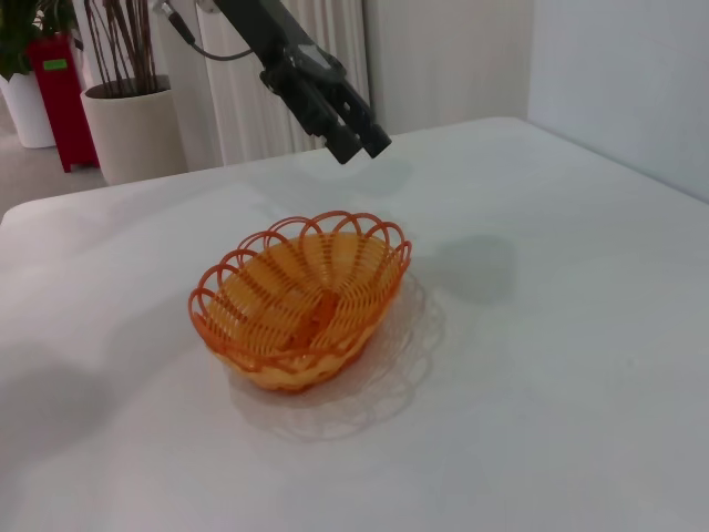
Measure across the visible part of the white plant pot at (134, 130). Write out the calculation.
Actual size ≈ 26.5 cm
Edges: (93, 139), (177, 121)
Size in the image = √((177 - 93)² + (139 - 121)²) = 86 px
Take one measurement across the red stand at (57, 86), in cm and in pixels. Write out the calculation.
Actual size ≈ 48.4 cm
Edges: (47, 38), (74, 163)
Size in the image = √((74 - 47)² + (163 - 38)²) = 128 px
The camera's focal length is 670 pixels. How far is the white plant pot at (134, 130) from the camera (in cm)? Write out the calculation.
Depth = focal length · actual size / size in the image = 670 · 26.5 / 86 = 206.5 cm
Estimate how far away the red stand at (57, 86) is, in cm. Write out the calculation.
Depth = focal length · actual size / size in the image = 670 · 48.4 / 128 = 253.3 cm
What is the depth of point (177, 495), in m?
0.335
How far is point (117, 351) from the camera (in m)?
0.455
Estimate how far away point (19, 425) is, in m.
0.394
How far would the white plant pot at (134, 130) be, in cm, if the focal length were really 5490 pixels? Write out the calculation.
Depth = focal length · actual size / size in the image = 5490 · 26.5 / 86 = 1691.7 cm
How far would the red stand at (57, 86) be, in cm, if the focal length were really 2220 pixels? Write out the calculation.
Depth = focal length · actual size / size in the image = 2220 · 48.4 / 128 = 839.4 cm
